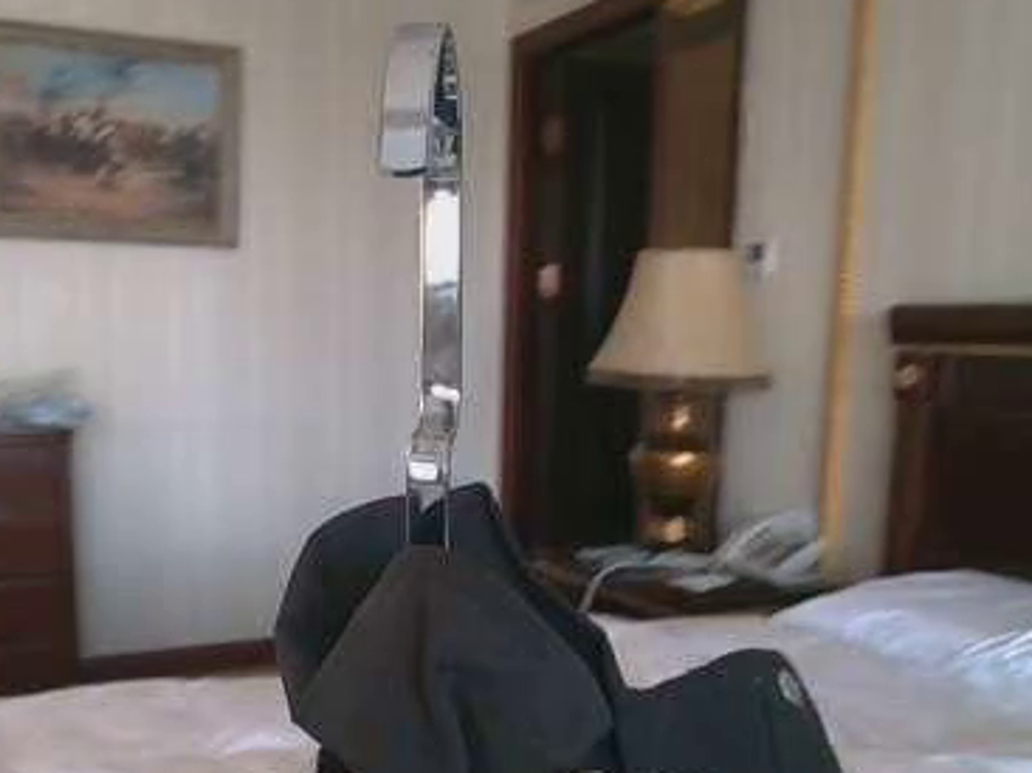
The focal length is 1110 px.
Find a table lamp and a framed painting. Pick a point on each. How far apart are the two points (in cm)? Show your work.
Table lamp: pixel (678, 348), depth ≈ 258.2 cm
Framed painting: pixel (105, 136), depth ≈ 335.8 cm
Offset in the image plane ≈ 170.0 cm
Depth offset = 335.8 - 258.2 = 77.6 cm
Total distance = sqrt(offset in the image plane^2 + depth offset^2) = sqrt(170.0^2 + 77.6^2) = 186.9 cm
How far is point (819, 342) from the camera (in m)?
2.62
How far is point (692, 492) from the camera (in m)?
2.74
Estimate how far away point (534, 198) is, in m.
3.84
